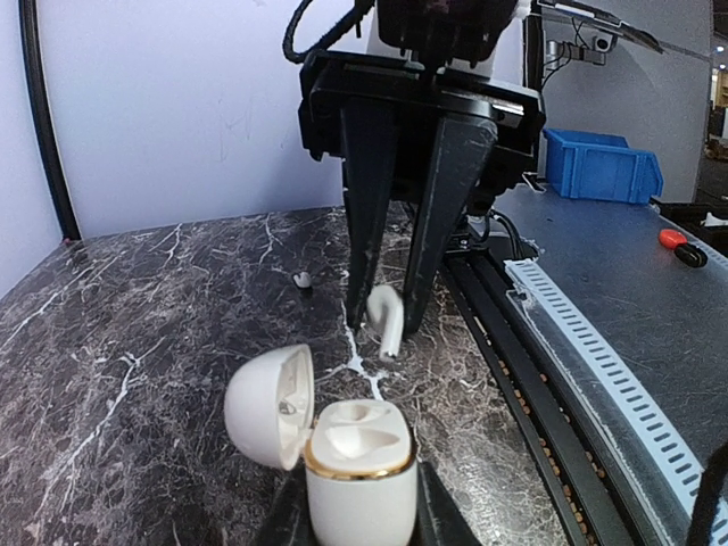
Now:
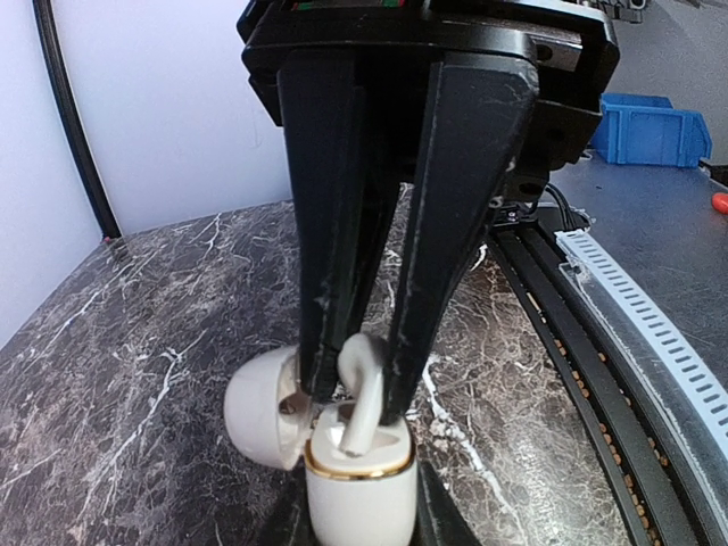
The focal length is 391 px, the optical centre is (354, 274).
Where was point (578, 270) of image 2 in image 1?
[524, 296]
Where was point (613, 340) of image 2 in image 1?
[554, 363]
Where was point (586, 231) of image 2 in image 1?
[534, 261]
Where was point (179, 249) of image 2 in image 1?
[139, 256]
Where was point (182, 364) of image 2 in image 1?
[140, 369]
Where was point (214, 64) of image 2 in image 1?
[188, 75]
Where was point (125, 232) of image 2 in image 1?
[85, 235]
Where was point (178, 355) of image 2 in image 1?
[136, 360]
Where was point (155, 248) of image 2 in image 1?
[115, 253]
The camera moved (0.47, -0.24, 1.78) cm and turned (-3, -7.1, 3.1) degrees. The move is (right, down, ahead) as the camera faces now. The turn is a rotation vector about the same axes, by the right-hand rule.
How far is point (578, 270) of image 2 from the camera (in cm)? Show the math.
Match in image 1: (524, 296)
Lens distortion: too large to triangulate
Depth by eye: about 35.0 cm
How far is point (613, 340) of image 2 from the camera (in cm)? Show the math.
Match in image 1: (554, 363)
Lens distortion: too large to triangulate
Depth by eye: about 26.5 cm
